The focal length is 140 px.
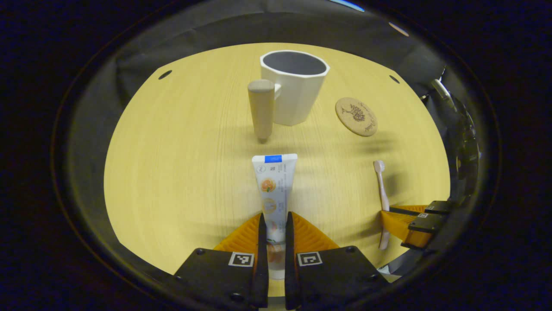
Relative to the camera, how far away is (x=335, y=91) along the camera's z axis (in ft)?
0.79

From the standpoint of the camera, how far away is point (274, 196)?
108 millimetres

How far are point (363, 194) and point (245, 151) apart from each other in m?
0.19

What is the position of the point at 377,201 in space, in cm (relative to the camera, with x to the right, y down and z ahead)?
(16.6, 8.2, 16.5)

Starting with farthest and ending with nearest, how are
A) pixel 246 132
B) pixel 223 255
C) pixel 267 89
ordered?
1. pixel 246 132
2. pixel 267 89
3. pixel 223 255

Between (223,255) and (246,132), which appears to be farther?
(246,132)

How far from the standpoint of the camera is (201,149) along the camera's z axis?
0.621 feet

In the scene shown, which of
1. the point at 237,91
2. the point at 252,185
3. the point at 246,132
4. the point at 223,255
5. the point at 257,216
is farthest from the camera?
the point at 237,91

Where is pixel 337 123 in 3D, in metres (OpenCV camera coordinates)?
(0.106, -0.065, 0.212)

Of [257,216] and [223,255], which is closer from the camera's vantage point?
[223,255]

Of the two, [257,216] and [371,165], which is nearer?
[257,216]

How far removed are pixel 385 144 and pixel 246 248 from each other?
0.28 metres

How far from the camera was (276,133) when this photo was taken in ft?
0.66

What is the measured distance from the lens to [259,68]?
270 mm

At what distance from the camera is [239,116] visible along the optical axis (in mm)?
212

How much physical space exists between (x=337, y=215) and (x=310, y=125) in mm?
161

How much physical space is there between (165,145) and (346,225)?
0.33 metres

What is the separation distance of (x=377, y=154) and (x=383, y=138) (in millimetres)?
49

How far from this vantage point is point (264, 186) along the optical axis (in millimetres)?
106

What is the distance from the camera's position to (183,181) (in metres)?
0.17

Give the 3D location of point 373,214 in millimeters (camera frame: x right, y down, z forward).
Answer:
(156, 103, 158)

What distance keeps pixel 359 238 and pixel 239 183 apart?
208 mm

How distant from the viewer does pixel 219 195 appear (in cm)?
16.7
